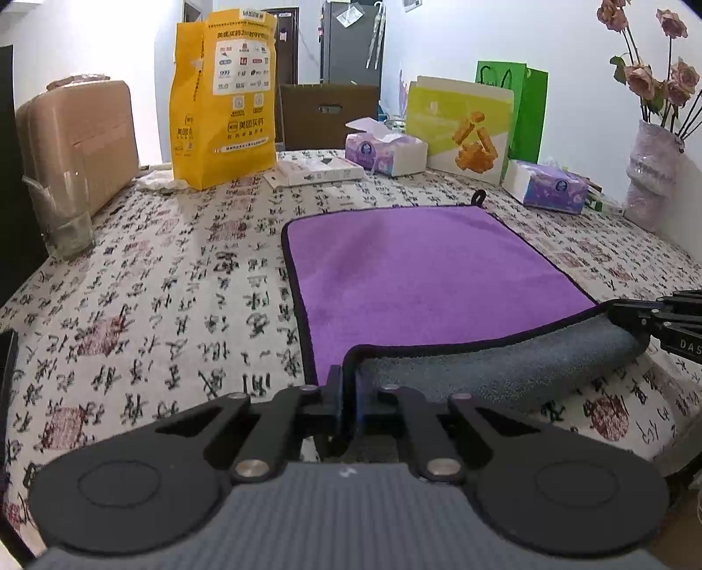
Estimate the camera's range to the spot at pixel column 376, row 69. About 260 centimetres
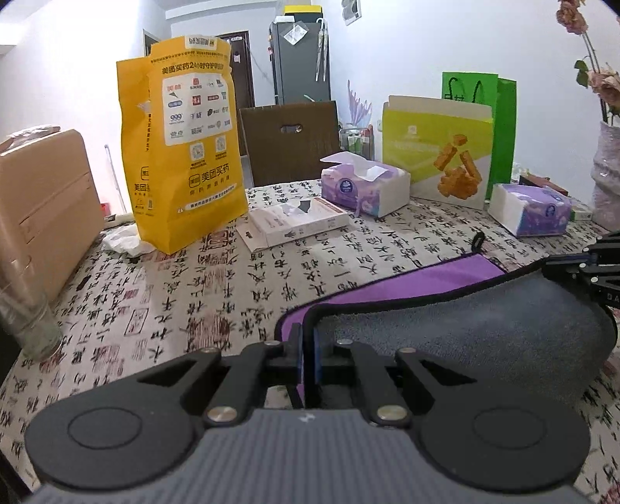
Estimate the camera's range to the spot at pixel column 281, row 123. About 107 centimetres
